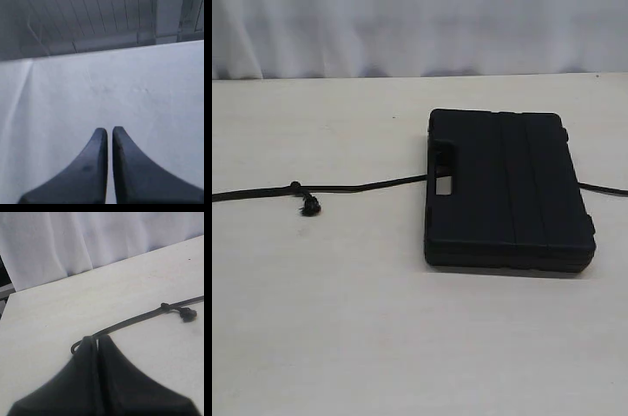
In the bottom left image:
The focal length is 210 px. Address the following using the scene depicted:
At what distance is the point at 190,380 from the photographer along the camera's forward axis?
0.299 meters

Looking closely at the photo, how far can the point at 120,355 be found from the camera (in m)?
0.093

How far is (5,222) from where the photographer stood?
538mm

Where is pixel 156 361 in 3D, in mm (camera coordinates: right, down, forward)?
(85, 73, 336)

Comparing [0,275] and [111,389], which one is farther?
[0,275]

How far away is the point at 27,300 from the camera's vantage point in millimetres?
602

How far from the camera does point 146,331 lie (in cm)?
39.2

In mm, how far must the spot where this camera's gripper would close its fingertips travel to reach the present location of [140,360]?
237

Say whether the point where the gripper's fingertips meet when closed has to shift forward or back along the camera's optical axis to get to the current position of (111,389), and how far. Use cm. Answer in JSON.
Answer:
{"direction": "back", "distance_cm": 5.5}

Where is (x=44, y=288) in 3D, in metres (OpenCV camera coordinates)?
(-0.177, -0.080, 0.640)

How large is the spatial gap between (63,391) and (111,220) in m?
0.622

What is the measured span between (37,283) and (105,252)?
0.781 ft

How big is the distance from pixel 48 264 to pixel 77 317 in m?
0.239

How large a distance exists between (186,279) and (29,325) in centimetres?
38.6

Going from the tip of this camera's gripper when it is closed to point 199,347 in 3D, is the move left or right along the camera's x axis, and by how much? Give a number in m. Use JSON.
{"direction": "right", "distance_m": 0.155}

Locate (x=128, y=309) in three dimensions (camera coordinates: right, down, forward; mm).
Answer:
(57, -10, 459)

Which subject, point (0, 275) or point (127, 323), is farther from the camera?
point (0, 275)

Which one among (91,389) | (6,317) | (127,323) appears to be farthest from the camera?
(6,317)

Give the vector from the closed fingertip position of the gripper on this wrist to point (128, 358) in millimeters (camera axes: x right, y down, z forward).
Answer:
(45, 46, 232)

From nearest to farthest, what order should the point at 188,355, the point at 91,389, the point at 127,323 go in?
the point at 91,389 < the point at 188,355 < the point at 127,323

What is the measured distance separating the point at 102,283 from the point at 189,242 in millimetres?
318

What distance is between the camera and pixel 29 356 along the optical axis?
0.409 metres

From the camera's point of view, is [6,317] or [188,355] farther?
[6,317]

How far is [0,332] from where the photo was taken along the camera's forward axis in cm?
49.7

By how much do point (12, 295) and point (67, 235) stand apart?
25.3 cm

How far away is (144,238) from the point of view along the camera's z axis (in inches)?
26.10

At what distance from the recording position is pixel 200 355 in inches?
12.91
